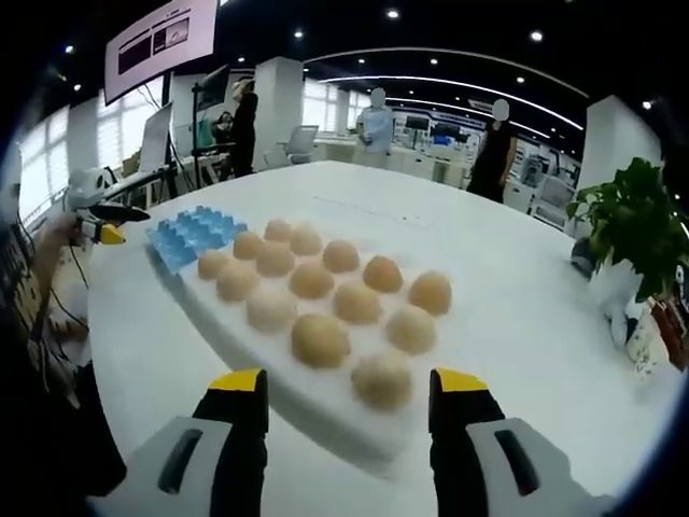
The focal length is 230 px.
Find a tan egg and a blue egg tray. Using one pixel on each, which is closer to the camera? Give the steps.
Tan egg: at (319, 338), depth ≈ 14.8 cm
Blue egg tray: at (183, 239), depth ≈ 27.9 cm
Depths: 14.8 < 27.9
Closer to the camera: tan egg
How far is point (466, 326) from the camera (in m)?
0.219
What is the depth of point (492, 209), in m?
0.676
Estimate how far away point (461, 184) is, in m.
2.387
